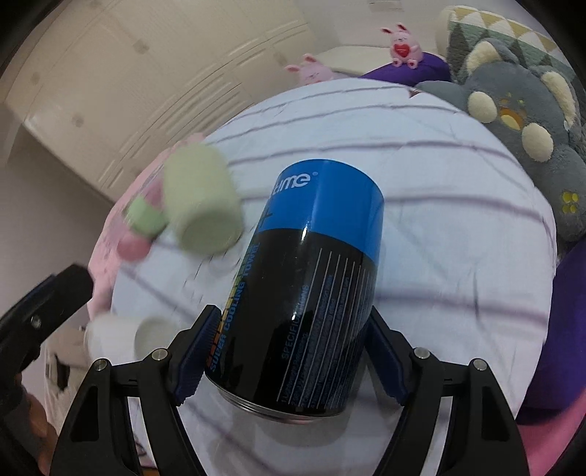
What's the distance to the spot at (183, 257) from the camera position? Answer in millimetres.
227 mm
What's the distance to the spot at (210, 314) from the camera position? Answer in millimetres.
104 mm
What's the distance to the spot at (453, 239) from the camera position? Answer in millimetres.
107 mm
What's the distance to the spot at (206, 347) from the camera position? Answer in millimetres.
93 mm
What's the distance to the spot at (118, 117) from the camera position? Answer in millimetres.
1187 mm
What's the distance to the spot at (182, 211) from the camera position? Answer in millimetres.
159 mm
